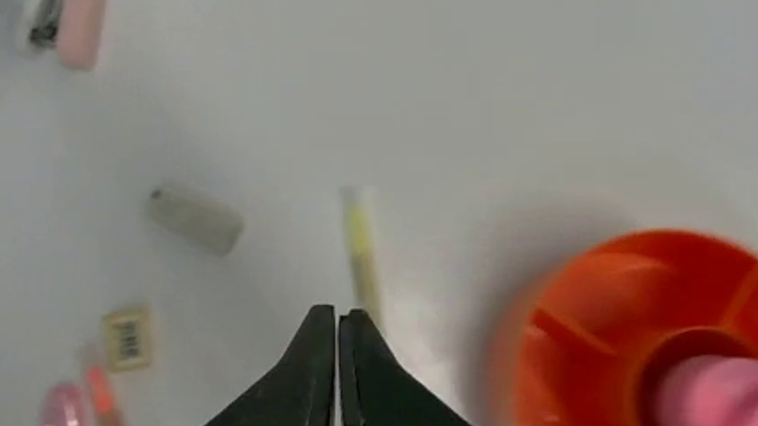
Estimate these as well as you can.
To line up with the orange divided bowl seen at column 589, row 343, the gripper must shift right.
The remaining forward travel before the fingers are even with the orange divided bowl seen at column 589, row 343 is 8.6 centimetres.
